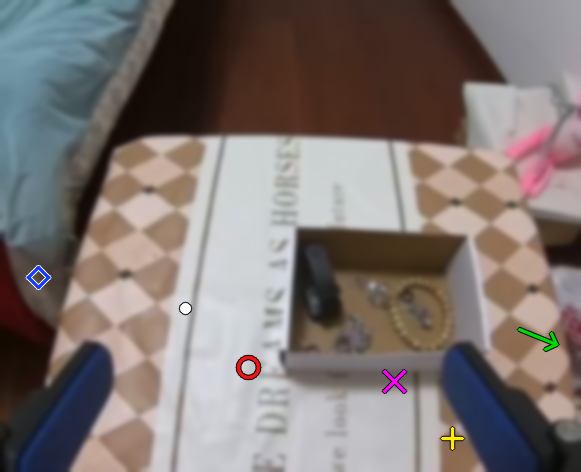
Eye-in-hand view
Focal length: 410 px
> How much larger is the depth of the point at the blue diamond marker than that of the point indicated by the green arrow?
9.5 cm
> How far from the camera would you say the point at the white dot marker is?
41.3 cm
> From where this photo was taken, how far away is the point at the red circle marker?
38.1 cm
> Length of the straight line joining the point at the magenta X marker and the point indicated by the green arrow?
20.5 cm
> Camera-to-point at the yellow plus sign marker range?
34.1 cm
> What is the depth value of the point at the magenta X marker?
37.4 cm
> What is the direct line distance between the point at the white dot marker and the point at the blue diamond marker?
24.2 cm
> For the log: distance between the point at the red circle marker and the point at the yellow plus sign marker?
21.4 cm
